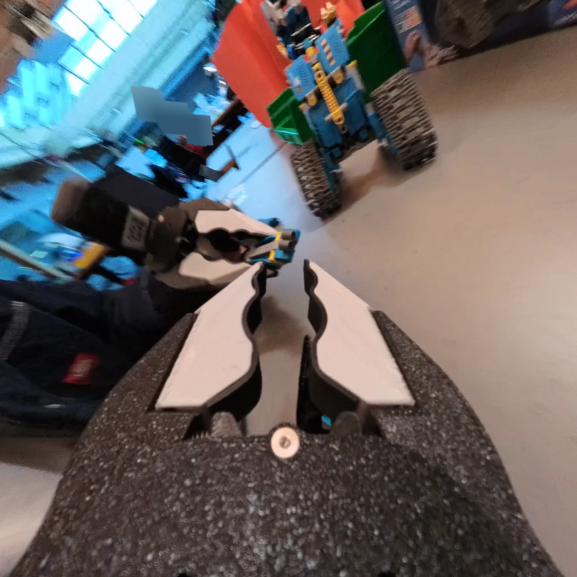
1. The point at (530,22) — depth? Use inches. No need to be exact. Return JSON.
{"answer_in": 11}
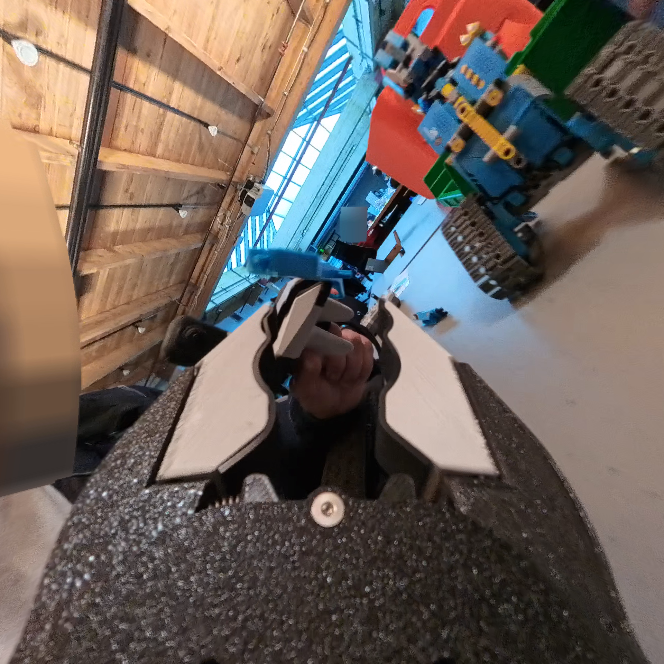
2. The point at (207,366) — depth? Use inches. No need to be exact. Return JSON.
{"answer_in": 4}
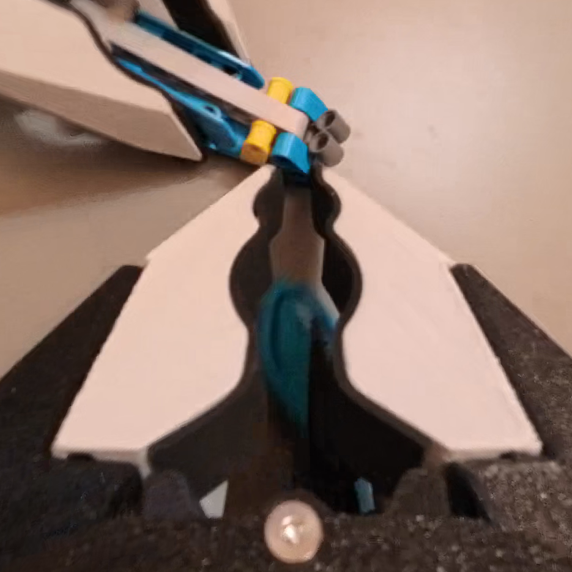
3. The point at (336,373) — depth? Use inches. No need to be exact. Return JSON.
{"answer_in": 3}
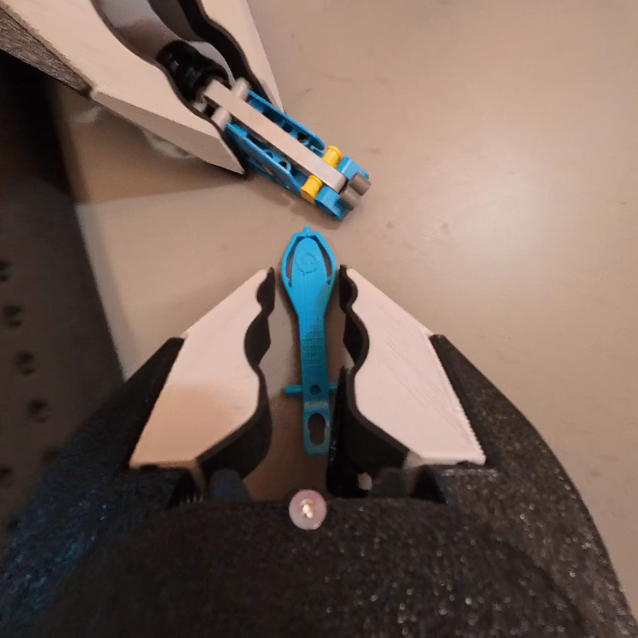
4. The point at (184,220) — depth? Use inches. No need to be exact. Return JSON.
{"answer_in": 6}
